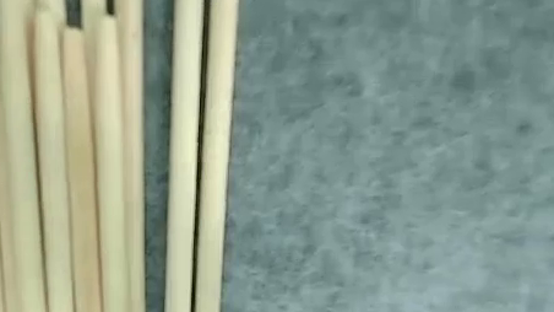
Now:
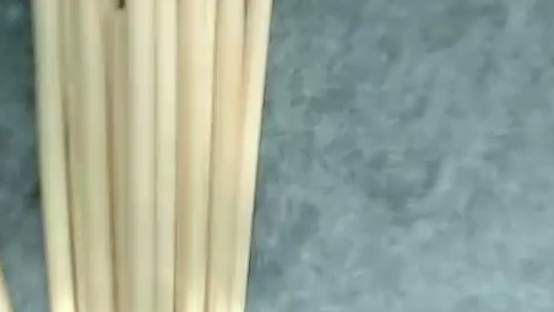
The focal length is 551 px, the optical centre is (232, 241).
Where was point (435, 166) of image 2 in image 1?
[312, 231]
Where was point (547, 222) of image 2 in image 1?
[434, 280]
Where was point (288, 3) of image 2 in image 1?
[146, 87]
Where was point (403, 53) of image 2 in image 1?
[265, 126]
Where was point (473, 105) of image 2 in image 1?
[341, 170]
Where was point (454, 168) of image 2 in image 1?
[331, 233]
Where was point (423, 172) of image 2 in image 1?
[301, 238]
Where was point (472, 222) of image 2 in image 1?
[358, 285]
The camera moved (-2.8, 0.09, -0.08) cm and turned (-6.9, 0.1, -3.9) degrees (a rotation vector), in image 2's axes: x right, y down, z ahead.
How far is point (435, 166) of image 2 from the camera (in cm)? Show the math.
Same point in image 1: (312, 231)
Lens distortion: small
With the camera's turn undone = (312, 231) rotated by (6.9, -0.1, 3.9) degrees = (314, 170)
Shift in x = 314 - 435 = -121 px
Pixels from centre = 314 - 232 = 82 px
Depth = (focal length * move right - pixels from centre * move ahead) / shift = (551 * (-2.8) - 82 * (-0.08)) / (-121) = (-1542.8 - (-6.56)) / (-121) = -1536.24 / (-121) = 12.7 cm
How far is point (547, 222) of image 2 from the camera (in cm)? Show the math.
Same point in image 1: (434, 280)
Lens distortion: small
With the camera's turn undone = (434, 280) rotated by (6.9, -0.1, 3.9) degrees = (432, 227)
Shift in x = 432 - 547 = -115 px
Pixels from centre = 432 - 232 = 200 px
Depth = (focal length * move right - pixels from centre * move ahead) / shift = (551 * (-2.8) - 200 * (-0.08)) / (-115) = (-1542.8 - (-16)) / (-115) = -1526.8 / (-115) = 13.3 cm
